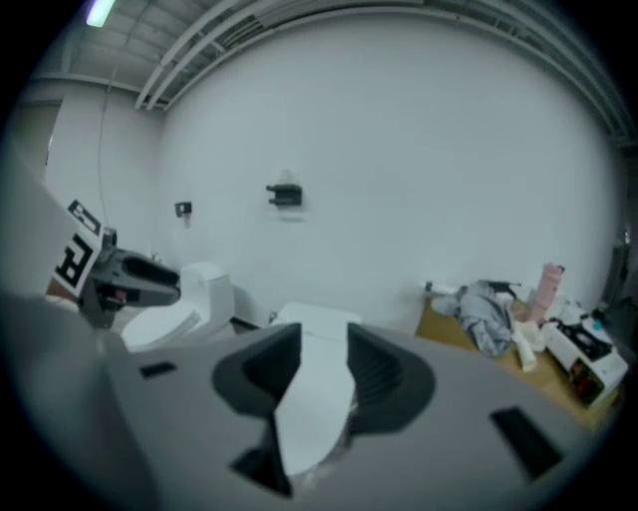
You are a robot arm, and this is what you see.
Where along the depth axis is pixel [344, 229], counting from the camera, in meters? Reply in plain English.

In this image, the depth of pixel [344, 229] is roughly 0.755 m.

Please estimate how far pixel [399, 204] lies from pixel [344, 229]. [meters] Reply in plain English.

Taking depth into account, pixel [399, 204] and pixel [344, 229] are 0.295 m apart.

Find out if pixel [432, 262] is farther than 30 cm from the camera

yes

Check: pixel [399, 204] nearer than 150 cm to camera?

yes

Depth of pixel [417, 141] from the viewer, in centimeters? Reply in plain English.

From the viewpoint of this photo, pixel [417, 141] is 55.4 cm away.

